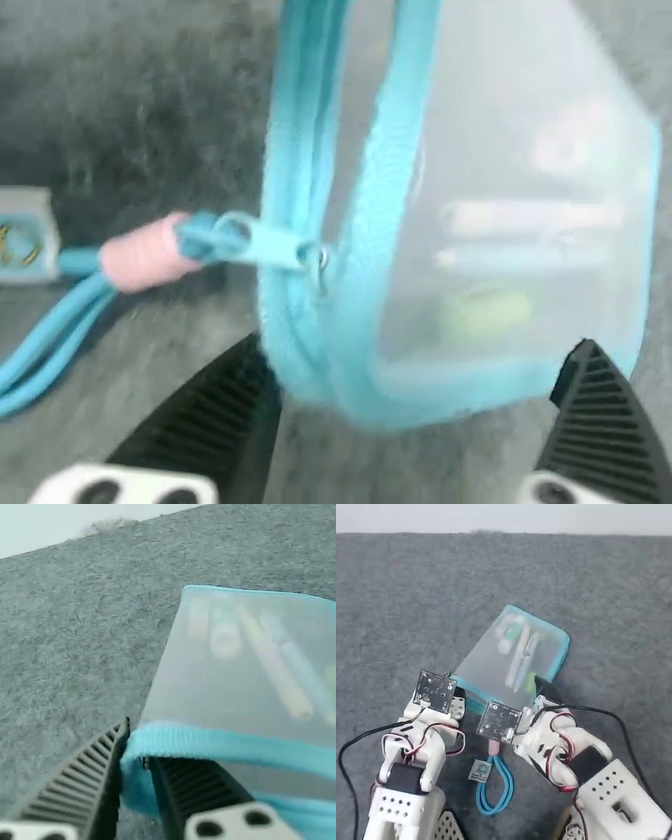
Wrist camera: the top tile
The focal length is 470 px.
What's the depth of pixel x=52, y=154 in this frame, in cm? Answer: It's roughly 14.4 cm from the lens.
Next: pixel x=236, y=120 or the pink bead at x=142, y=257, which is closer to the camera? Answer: The pink bead at x=142, y=257 is in front.
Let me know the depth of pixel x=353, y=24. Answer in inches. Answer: I'd say 7.5 in.
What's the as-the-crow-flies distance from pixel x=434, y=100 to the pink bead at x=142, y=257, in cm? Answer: Close to 13.8 cm.
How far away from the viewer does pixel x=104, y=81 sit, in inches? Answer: Pixel x=104, y=81 sits about 6.0 in away.
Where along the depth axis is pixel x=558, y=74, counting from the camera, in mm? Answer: Maybe 240 mm.
